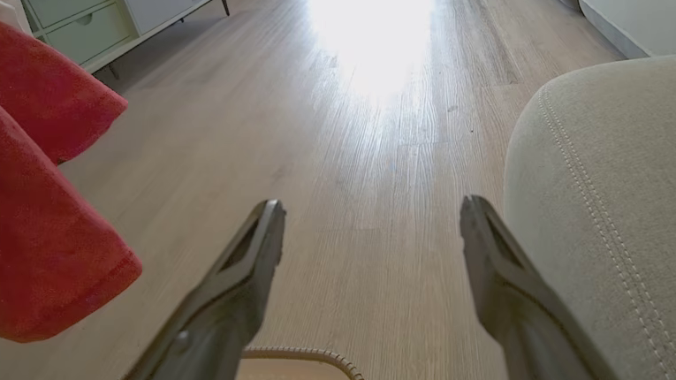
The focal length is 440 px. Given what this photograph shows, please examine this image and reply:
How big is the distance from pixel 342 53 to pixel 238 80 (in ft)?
1.343

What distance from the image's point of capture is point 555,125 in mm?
422

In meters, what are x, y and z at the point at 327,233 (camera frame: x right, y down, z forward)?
(-0.018, 0.083, 0.856)

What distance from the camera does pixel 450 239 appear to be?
0.783 meters

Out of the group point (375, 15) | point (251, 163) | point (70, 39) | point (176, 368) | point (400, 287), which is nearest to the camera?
point (176, 368)

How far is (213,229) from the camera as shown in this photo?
0.945 m

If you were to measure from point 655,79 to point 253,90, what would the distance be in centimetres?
130.6

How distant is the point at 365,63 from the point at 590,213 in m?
1.297

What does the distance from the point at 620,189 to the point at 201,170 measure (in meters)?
1.003

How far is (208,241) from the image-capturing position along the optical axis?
0.915 meters

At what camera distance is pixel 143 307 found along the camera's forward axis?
2.666 feet

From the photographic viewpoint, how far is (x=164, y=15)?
6.214 ft

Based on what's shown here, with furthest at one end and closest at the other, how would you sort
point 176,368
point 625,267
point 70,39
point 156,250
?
1. point 70,39
2. point 156,250
3. point 625,267
4. point 176,368

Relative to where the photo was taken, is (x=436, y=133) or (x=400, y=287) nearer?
(x=400, y=287)

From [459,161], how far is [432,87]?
40.3 centimetres

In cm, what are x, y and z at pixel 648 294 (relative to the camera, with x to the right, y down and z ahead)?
(18.3, 6.2, 25.4)

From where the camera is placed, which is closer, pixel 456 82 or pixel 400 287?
pixel 400 287

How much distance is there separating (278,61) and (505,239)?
68.00 inches

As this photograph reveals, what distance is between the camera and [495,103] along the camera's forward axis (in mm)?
1122

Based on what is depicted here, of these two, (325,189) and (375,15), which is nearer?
(325,189)

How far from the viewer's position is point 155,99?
5.341 ft

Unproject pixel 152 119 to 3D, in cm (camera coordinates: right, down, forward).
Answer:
(-61.1, -23.3, 147.7)

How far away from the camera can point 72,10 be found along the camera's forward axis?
1.444 m
